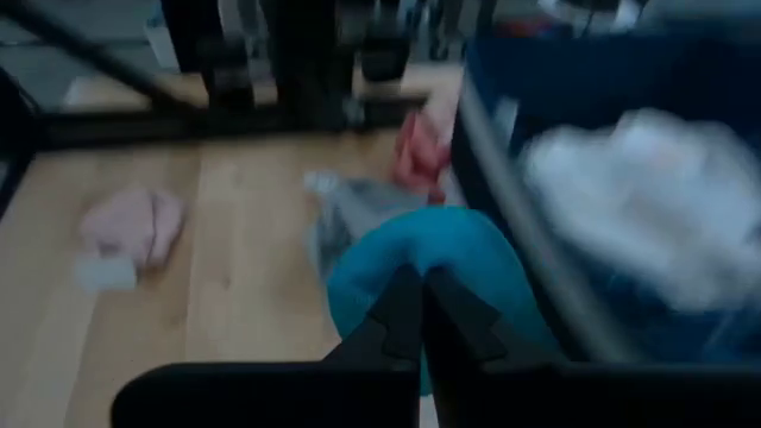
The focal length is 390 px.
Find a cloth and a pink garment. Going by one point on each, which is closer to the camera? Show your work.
Cloth: at (447, 237), depth ≈ 11.9 cm
Pink garment: at (131, 226), depth ≈ 40.3 cm
Comparison: 11.9 < 40.3
Closer to the camera: cloth
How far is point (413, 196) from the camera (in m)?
0.488
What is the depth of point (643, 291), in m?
0.209
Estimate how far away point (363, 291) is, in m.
0.118
